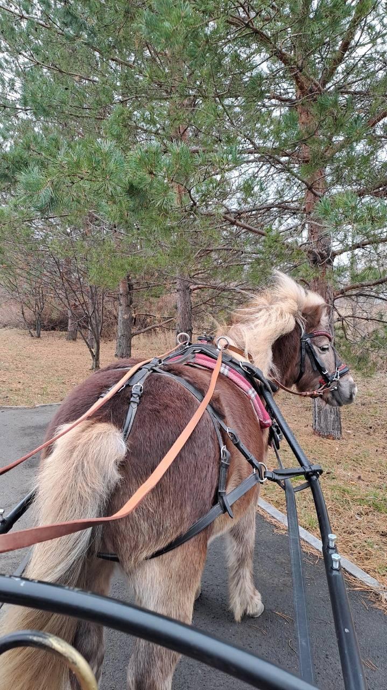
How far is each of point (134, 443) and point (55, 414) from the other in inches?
22.8

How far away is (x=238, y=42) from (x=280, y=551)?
4925 mm

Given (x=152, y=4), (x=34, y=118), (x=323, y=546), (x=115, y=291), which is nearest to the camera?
(x=323, y=546)

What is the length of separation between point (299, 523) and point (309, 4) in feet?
15.4

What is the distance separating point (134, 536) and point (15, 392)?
25.9ft

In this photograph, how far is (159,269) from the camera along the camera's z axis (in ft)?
20.6

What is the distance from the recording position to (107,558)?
52.2 inches

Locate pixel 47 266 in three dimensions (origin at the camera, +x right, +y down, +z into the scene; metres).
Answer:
(-3.50, -1.88, 8.55)

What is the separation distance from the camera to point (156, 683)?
1240 mm

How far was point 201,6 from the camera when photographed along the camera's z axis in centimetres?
307

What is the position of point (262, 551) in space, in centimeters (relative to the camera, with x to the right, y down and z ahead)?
(60, 180, 310)

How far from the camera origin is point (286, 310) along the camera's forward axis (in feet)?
8.30

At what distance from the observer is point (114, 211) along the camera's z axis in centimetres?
310

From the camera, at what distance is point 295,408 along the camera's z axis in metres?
8.31

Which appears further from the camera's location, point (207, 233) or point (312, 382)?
point (207, 233)

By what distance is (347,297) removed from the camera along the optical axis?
18.6 feet

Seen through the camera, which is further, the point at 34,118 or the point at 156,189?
the point at 34,118

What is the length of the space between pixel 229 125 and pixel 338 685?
477 centimetres

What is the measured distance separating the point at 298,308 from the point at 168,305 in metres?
11.0

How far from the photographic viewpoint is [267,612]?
245 centimetres

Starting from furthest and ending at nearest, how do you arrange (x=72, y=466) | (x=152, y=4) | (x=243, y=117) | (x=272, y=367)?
(x=243, y=117), (x=152, y=4), (x=272, y=367), (x=72, y=466)

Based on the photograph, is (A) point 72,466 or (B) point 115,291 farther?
(B) point 115,291

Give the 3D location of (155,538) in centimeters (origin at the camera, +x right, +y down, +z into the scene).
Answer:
(-14, 69, 128)
